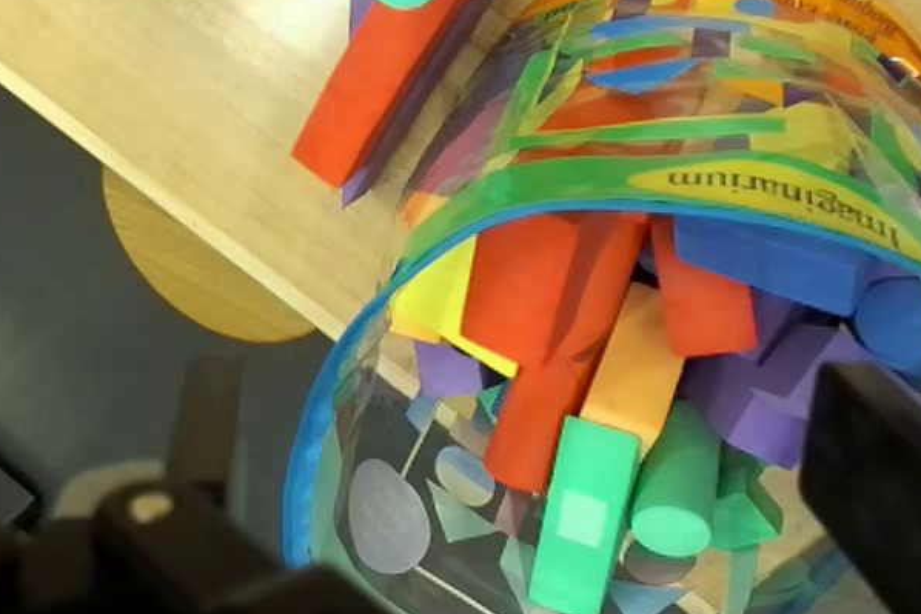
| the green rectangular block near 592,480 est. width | 0.039m |
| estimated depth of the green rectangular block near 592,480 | 0.559m |
